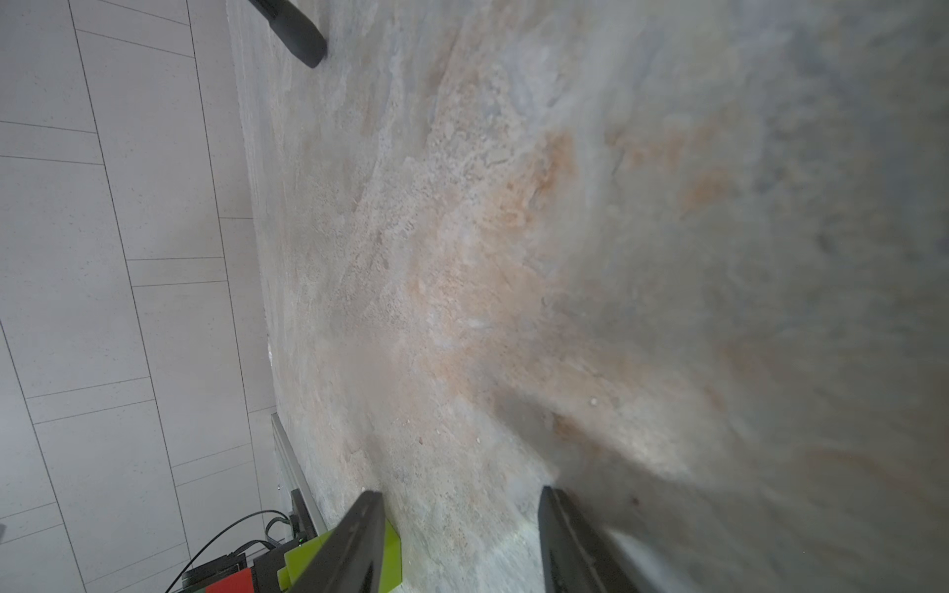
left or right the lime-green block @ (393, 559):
Left
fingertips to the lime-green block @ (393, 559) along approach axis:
2.1 in
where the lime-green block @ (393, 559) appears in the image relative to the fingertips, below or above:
Below
